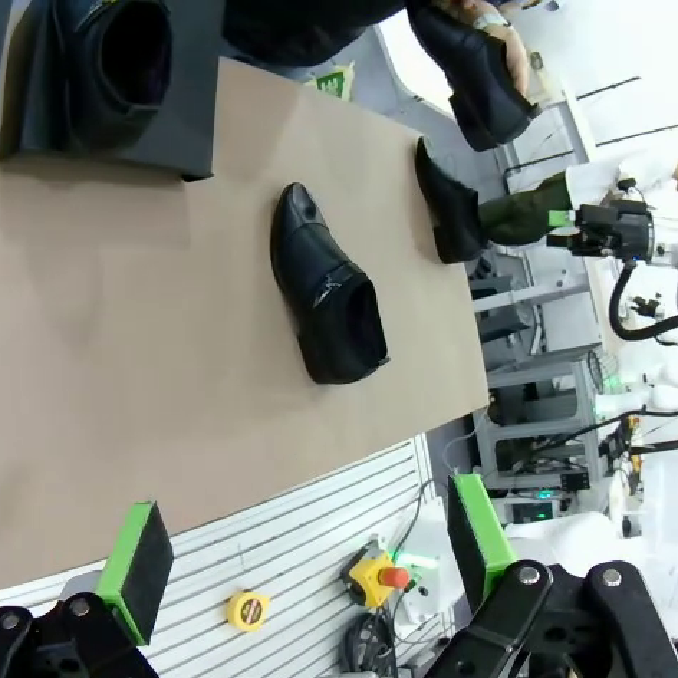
Tell me the width of the glossy black shoe near [331, 295] in the real world. In cm, please. Digits only.
Answer: 10.1
